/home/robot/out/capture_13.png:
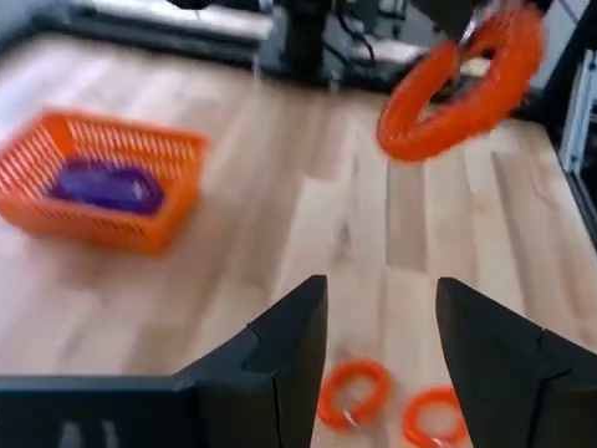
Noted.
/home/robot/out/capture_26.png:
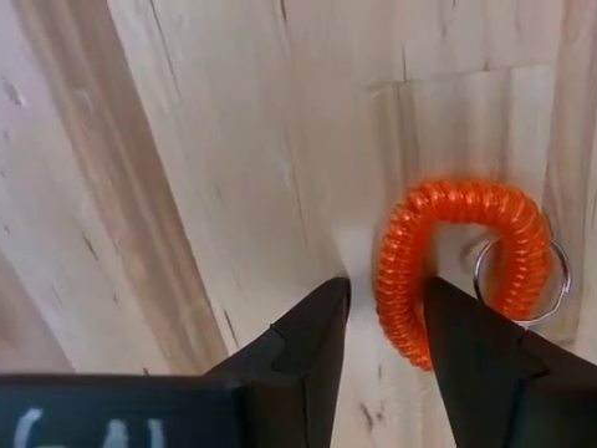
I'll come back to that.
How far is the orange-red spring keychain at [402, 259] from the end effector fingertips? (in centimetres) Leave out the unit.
3.4
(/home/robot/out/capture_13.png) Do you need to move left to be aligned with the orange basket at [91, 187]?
Yes
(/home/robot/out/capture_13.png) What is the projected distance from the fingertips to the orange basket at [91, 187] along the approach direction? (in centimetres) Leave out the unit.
22.3
